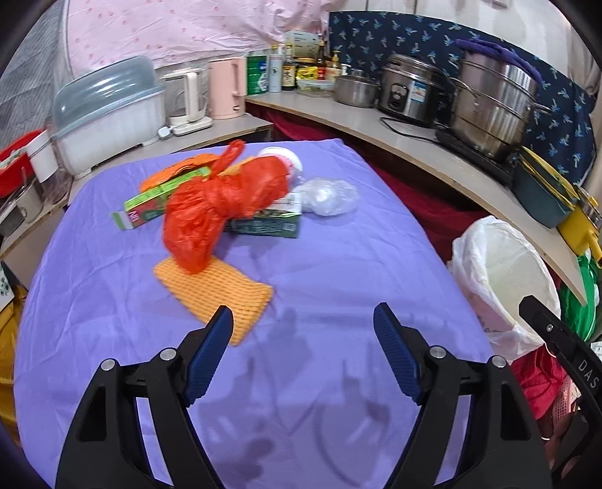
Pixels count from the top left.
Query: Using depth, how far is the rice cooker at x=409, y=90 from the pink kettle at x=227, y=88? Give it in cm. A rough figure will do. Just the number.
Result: 64
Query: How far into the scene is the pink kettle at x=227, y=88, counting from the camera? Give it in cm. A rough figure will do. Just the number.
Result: 66
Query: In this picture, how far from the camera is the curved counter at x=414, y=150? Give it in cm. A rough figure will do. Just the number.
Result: 50
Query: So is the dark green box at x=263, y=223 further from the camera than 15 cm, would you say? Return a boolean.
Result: True
